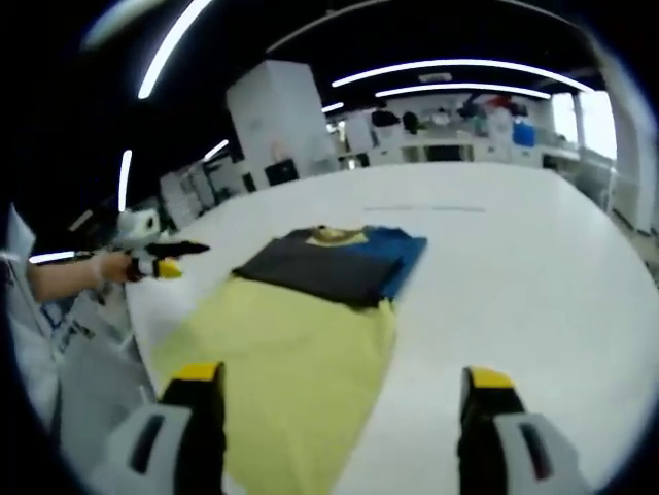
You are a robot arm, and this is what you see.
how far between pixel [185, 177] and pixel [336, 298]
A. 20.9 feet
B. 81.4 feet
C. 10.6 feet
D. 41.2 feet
A
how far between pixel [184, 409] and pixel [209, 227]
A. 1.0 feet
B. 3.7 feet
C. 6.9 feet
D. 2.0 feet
B
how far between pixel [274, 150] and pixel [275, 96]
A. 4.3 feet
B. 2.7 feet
B
